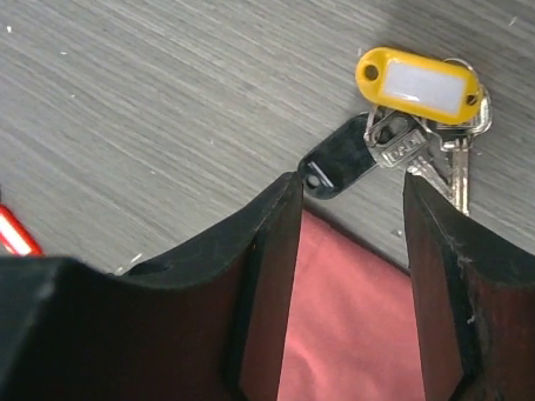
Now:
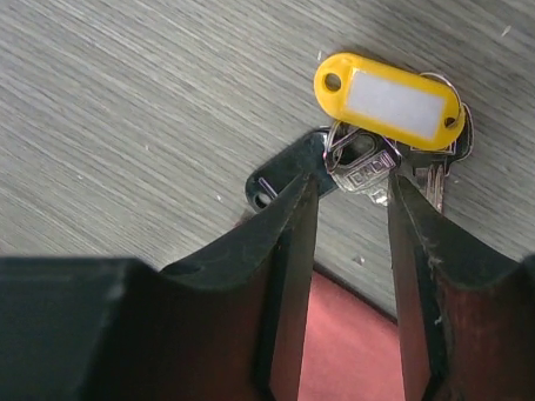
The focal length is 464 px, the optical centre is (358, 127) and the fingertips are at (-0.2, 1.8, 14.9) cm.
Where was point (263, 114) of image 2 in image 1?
[313, 105]
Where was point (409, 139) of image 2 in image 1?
[437, 116]
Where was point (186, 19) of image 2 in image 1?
[248, 29]
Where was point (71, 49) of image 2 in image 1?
[151, 61]
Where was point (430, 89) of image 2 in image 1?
[453, 73]
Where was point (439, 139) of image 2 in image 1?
[462, 114]
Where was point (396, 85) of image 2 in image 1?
[425, 71]
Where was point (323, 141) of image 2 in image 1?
[364, 125]
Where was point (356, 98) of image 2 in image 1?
[392, 84]
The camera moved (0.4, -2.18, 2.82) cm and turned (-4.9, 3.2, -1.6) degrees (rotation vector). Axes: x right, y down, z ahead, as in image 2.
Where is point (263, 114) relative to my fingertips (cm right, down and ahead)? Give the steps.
Match in image 1: (313, 105)
Lens distortion: small
Without the rotation = (313, 105) rotated by (4.9, -3.2, 1.6) degrees = (287, 63)
Shift in y = 63 - 114 = -51 px
Pixels from centre = 63 - 127 = -64 px
Depth = (focal length * move down - pixels from centre * move ahead) / shift = (464 * (-2.18) - (-64) * 2.82) / (-51) = (-1011.52 - (-180.48)) / (-51) = -831.04 / (-51) = 16.3 cm
Right of the camera = (x - centre x) * depth / focal length = (263 - 358) * 16.3 / 464 = -3.3 cm
Down from the camera = (y - centre y) * depth / focal length = (114 - 127) * 16.3 / 464 = -0.5 cm
From the fingertips = (right, down, depth) - fingertips = (-3.3, -0.5, 16.3) - (-0.2, 1.8, 14.9) = (-3.1, -2.3, 1.4) cm
Would closing now pinch that exact spot? no
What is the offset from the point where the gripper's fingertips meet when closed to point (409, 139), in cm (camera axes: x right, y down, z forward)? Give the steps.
Match in image 1: (437, 116)
Lens distortion: small
Without the rotation = (437, 116) rotated by (4.9, -3.2, 1.6) degrees = (412, 78)
Shift in y = 78 - 139 = -61 px
Pixels from centre = 78 - 127 = -49 px
Depth = (focal length * move down - pixels from centre * move ahead) / shift = (464 * (-2.18) - (-49) * 2.82) / (-61) = (-1011.52 - (-138.18)) / (-61) = -873.34 / (-61) = 14.3 cm
Right of the camera = (x - centre x) * depth / focal length = (409 - 358) * 14.3 / 464 = 1.6 cm
Down from the camera = (y - centre y) * depth / focal length = (139 - 127) * 14.3 / 464 = 0.4 cm
From the fingertips = (right, down, depth) - fingertips = (1.6, 0.4, 14.3) - (-0.2, 1.8, 14.9) = (1.8, -1.4, -0.6) cm
Would closing now pinch that exact spot? maybe
